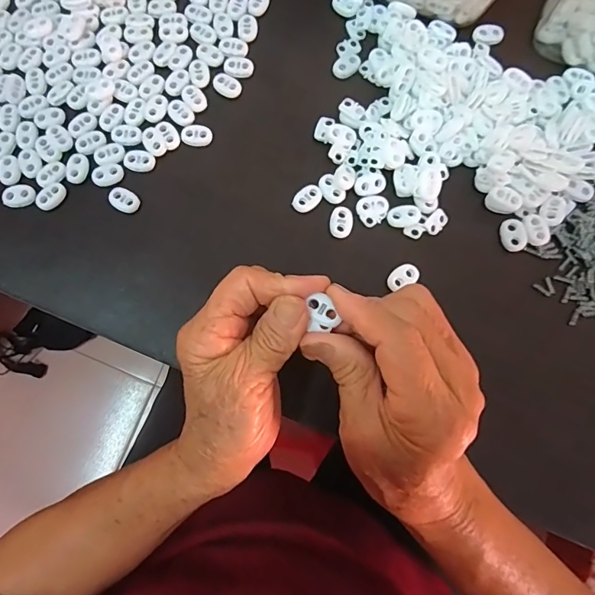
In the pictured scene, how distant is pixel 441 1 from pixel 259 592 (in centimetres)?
43.0

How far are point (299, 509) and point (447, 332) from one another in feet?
0.845

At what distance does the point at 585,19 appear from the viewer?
34.8 cm

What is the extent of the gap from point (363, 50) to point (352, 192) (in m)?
0.119

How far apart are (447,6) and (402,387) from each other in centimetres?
30.2

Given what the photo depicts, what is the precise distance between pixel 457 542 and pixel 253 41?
0.354 meters

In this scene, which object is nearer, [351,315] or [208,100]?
[351,315]

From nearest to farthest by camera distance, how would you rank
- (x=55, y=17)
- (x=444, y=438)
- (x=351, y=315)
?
(x=444, y=438), (x=351, y=315), (x=55, y=17)

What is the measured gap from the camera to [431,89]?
321mm

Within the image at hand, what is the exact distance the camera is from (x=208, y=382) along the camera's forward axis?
21.8 cm

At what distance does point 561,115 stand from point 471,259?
0.126 metres

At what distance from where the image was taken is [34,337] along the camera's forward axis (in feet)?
3.067

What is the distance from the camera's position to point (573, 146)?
334mm

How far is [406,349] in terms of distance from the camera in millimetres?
200

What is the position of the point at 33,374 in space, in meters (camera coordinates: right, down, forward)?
(-0.618, 0.179, 0.972)

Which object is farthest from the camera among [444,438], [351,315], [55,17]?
[55,17]

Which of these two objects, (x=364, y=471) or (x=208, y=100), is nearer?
(x=364, y=471)

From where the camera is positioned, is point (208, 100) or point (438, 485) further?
point (208, 100)

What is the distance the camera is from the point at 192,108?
31.5cm

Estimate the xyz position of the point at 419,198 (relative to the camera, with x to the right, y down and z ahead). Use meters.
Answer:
(0.082, -0.070, 0.315)

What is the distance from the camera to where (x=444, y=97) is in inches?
12.66

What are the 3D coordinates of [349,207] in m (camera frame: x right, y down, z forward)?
(0.035, -0.065, 0.316)

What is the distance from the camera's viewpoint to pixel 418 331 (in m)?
0.210
